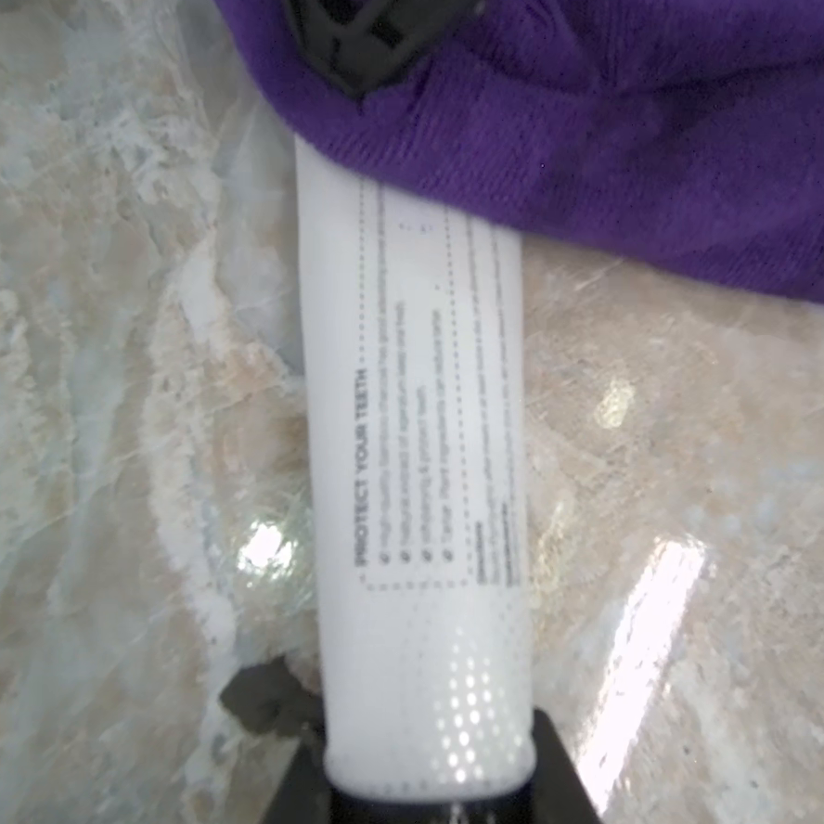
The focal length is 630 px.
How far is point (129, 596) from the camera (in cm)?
10.1
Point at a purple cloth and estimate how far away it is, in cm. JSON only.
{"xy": [682, 103], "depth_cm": 12.0}
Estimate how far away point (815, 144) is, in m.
0.117
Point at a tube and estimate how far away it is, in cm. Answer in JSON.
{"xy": [410, 269], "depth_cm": 10.1}
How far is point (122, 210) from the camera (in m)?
0.116
